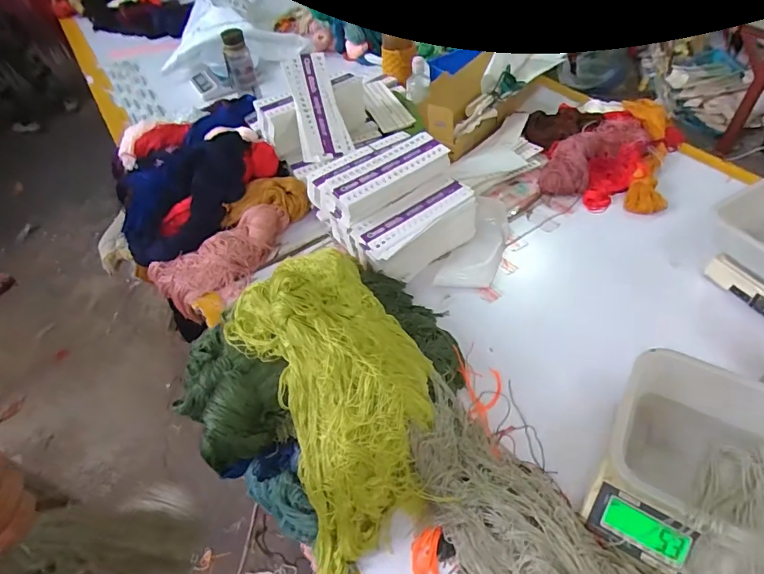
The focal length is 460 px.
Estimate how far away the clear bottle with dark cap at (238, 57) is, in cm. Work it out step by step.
Edges: (230, 28), (246, 94)
Real size ≈ 19.5 cm
Apparent size = √((246 - 230)² + (94 - 28)²) = 68 px
Distance = focal length · real size / apparent size = 460 · 19.5 / 68 = 131.9 cm
